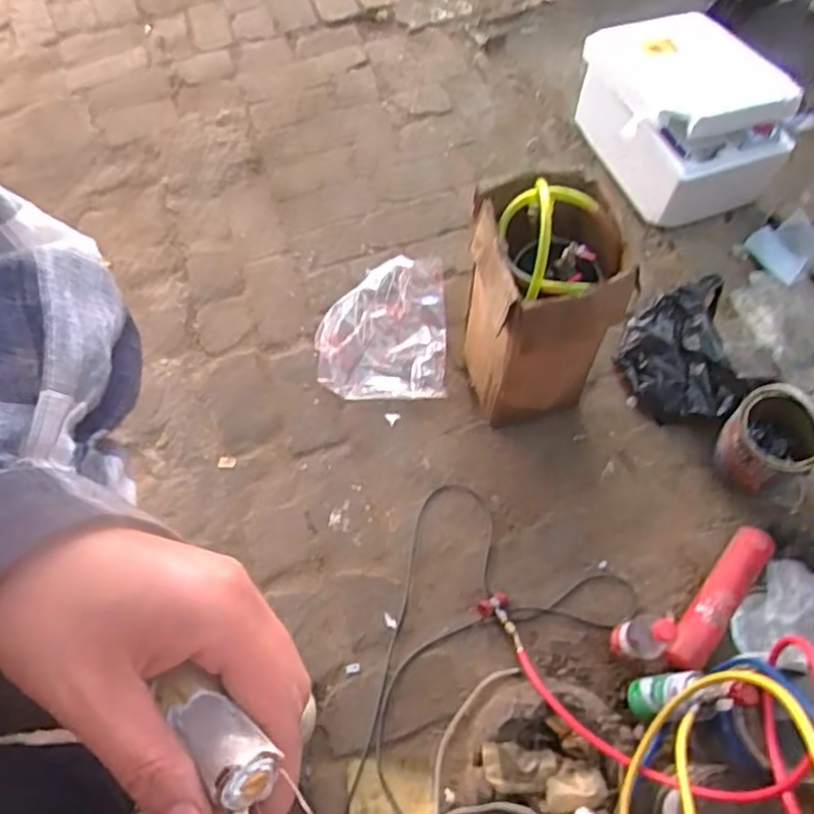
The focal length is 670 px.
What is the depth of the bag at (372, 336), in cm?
139.6
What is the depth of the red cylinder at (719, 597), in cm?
112.0
